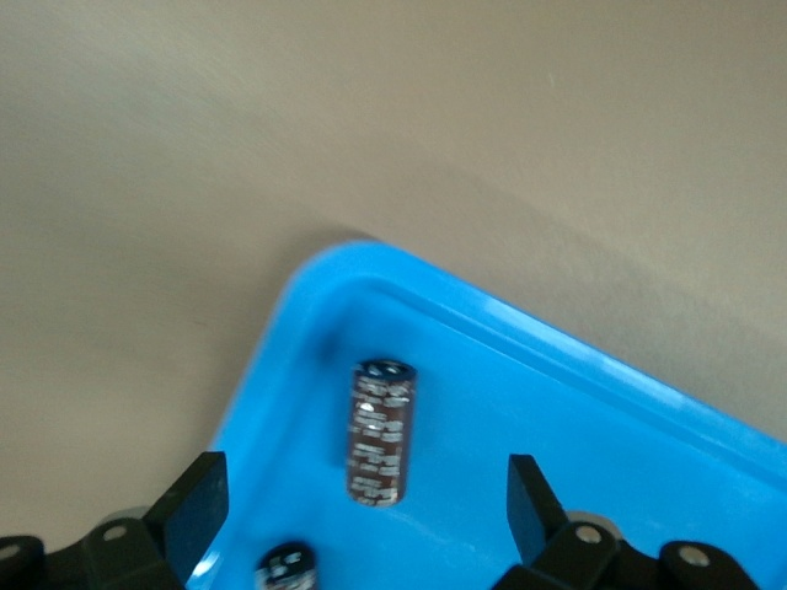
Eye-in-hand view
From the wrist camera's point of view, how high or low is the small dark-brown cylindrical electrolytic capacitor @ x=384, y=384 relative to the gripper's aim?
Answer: up: 2.3 cm
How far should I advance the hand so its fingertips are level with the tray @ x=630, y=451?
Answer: about 7.3 cm
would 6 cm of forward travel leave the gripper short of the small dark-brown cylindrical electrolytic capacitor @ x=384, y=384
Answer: no
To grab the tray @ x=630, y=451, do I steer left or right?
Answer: right
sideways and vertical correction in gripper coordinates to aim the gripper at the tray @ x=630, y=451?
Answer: right: 12.7 cm / down: 2.0 cm
